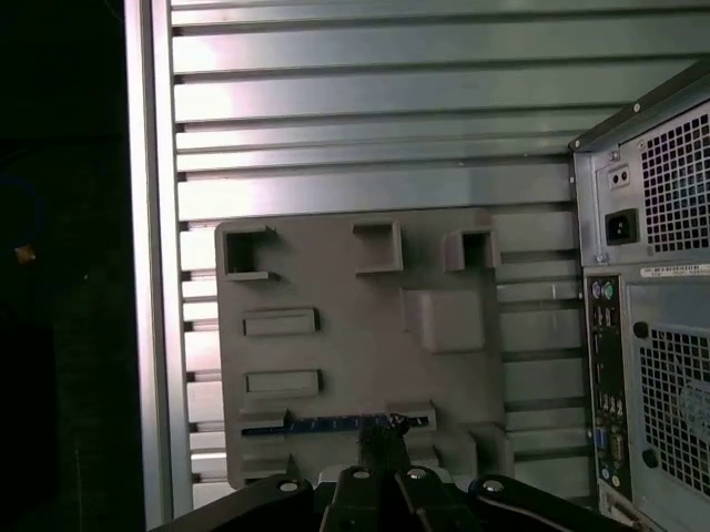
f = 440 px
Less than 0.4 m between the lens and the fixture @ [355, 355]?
yep
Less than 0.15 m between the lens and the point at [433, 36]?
nope
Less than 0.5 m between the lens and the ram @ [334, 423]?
yep
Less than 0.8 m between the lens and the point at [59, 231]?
nope
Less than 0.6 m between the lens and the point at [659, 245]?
yep
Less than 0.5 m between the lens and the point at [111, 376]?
nope
